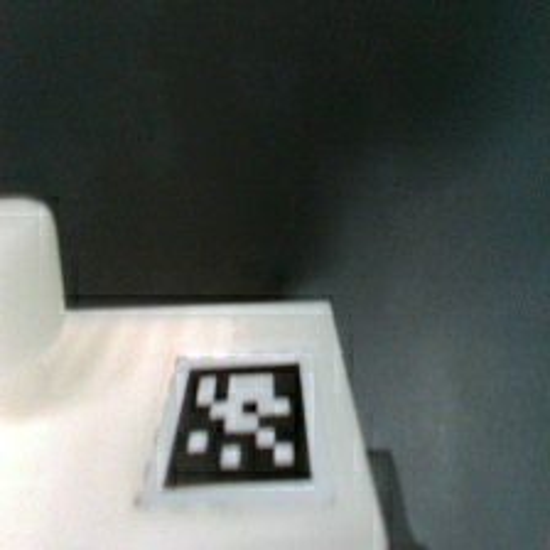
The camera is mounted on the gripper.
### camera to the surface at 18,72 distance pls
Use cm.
approximately 9.8 cm

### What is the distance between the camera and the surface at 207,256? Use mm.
approximately 107 mm

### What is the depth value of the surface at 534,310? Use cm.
approximately 11.4 cm

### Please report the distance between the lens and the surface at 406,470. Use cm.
approximately 12.1 cm

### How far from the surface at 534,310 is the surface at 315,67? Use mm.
approximately 76 mm

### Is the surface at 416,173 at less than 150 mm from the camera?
yes

